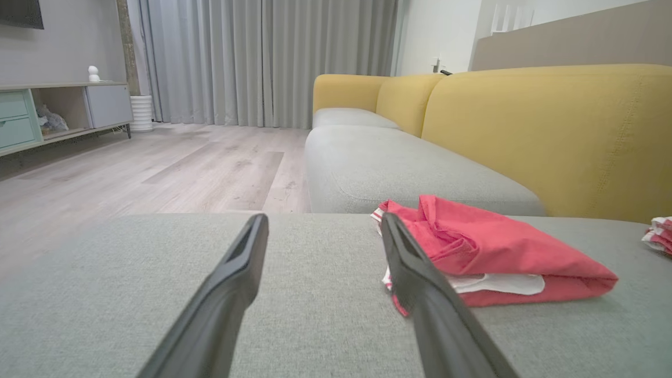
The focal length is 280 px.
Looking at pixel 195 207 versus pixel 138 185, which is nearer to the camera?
pixel 195 207

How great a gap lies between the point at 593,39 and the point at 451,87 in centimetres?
53.3

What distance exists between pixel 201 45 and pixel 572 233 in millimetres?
3874

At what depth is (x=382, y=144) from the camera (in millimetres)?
1058

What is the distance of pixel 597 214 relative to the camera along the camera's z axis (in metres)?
0.681

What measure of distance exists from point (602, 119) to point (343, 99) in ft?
7.656

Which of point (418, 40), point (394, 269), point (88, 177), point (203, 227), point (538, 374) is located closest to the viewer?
point (394, 269)

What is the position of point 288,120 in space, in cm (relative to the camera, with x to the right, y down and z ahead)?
(-61.5, -88.1, 366.3)

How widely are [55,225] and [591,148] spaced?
1777 mm

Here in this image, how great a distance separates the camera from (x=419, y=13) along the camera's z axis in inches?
104.42

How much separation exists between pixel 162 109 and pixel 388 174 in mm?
3729

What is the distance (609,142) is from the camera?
0.645 m

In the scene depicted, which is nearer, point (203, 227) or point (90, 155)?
point (203, 227)

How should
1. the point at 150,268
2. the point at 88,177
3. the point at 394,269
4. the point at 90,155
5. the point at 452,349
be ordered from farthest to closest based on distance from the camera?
the point at 90,155, the point at 88,177, the point at 150,268, the point at 394,269, the point at 452,349

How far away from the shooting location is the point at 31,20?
1715 millimetres

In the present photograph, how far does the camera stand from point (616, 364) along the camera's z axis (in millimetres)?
215

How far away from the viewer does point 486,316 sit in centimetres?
25.3

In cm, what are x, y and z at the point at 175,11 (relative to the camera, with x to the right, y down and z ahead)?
(-183.4, -204.1, 314.8)

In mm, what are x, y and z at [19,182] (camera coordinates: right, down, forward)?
(-1725, -37, 1387)

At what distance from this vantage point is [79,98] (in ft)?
6.484

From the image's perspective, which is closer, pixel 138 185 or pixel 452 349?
pixel 452 349

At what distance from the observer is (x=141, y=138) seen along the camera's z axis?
2.540 metres

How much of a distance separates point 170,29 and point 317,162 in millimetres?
3362
